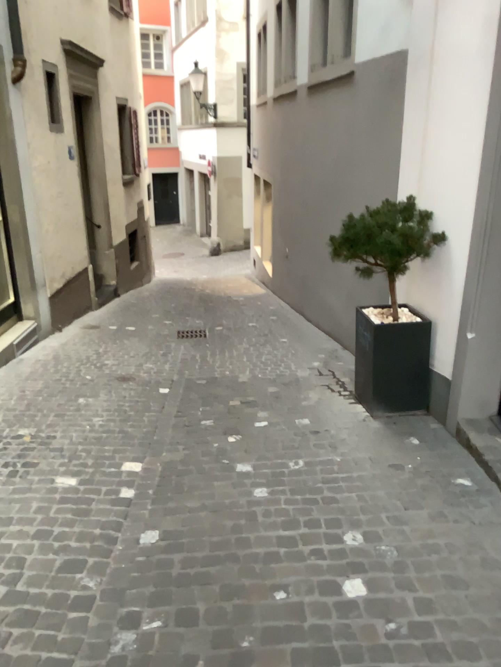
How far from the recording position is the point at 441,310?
3.67 m

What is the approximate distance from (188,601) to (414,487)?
1.38 meters

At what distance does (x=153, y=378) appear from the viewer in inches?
196

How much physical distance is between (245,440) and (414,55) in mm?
2982

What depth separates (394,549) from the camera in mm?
2410

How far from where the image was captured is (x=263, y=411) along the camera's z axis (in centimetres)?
416

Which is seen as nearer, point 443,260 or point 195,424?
point 443,260

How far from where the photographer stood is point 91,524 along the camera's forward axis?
2672 mm

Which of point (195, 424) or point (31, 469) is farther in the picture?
point (195, 424)

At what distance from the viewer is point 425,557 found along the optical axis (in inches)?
92.6

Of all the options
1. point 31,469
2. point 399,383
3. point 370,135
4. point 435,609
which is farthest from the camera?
point 370,135

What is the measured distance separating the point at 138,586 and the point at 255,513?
71 cm

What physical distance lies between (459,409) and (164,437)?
6.32ft

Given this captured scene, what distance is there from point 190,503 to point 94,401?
5.84 ft

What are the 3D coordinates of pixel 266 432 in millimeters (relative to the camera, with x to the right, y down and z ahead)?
(100, 691, 3771)

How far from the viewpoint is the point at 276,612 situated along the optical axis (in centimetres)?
207

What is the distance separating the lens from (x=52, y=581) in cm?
227

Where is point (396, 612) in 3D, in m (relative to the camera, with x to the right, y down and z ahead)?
(0.54, 1.04, 2.05)

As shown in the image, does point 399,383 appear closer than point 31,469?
No

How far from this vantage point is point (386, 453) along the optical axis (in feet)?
11.0

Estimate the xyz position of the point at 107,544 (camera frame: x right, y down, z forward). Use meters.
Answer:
(-0.66, 0.97, 2.52)

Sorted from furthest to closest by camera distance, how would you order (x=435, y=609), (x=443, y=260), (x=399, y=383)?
(x=399, y=383) → (x=443, y=260) → (x=435, y=609)

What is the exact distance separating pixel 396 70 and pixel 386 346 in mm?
2233
